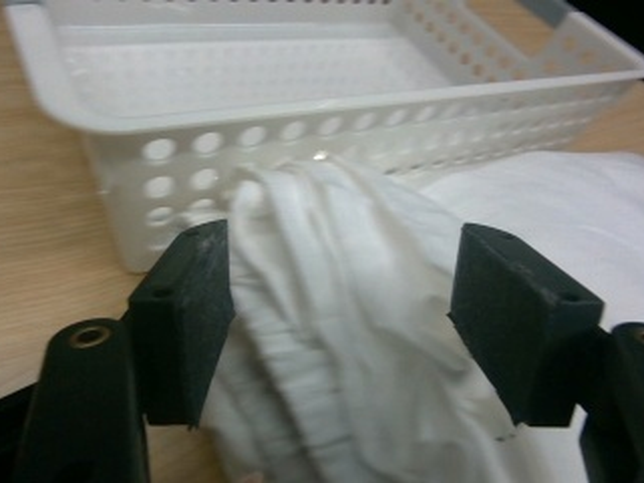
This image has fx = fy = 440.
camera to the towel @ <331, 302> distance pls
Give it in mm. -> Seen from the camera, the towel @ <331, 302> lies at a depth of 115 mm.
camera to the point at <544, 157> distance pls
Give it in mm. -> Seen from the camera, the point at <544, 157> lies at a depth of 219 mm.
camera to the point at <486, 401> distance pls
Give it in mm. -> Seen from the camera, the point at <486, 401> lies at a depth of 99 mm.
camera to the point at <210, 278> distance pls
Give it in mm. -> Seen from the camera, the point at <210, 278> lies at a depth of 86 mm.
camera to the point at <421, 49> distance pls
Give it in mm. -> Seen from the camera, the point at <421, 49> lies at a depth of 365 mm.
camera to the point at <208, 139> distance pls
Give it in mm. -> Seen from the camera, the point at <208, 139> lies at a depth of 131 mm.
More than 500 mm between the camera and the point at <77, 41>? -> nope
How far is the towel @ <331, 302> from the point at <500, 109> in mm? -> The vector from the towel @ <331, 302> to the point at <500, 109> has a length of 137 mm.
